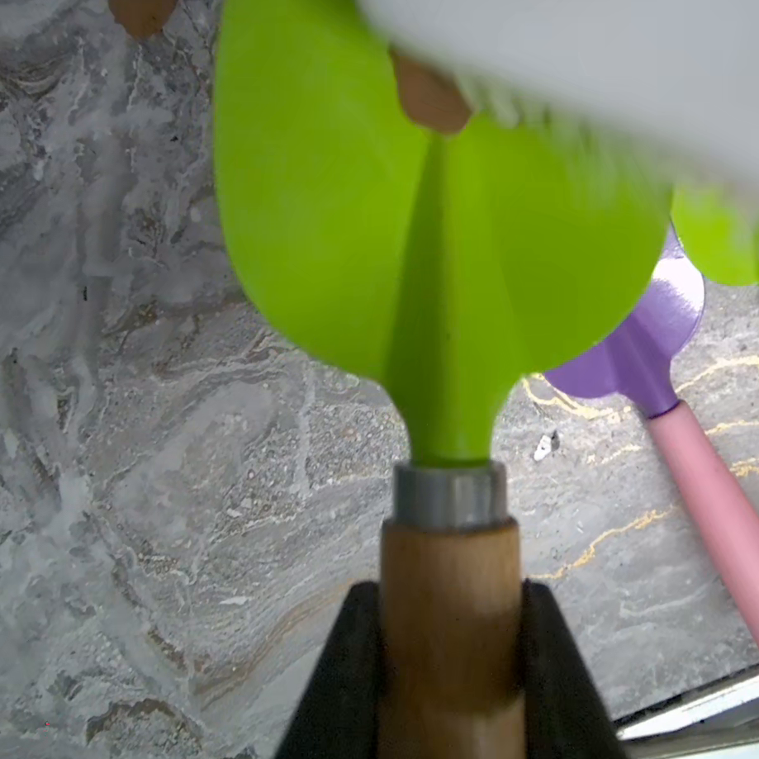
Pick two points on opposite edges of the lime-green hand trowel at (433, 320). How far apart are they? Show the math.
Physical span ≈ 5.8 cm
Edges: (312, 354), (655, 261)
Span in pixels = √((655 - 312)² + (354 - 261)²) = 355 px
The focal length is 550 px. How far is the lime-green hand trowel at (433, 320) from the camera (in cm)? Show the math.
Depth = focal length × physical span / span in pixels = 550 × 5.8 / 355 = 9.0 cm
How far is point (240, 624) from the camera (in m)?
0.24
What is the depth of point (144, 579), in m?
0.24
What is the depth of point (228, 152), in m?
0.09
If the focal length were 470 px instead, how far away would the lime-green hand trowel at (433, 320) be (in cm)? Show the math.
Depth = focal length × physical span / span in pixels = 470 × 5.8 / 355 = 7.7 cm
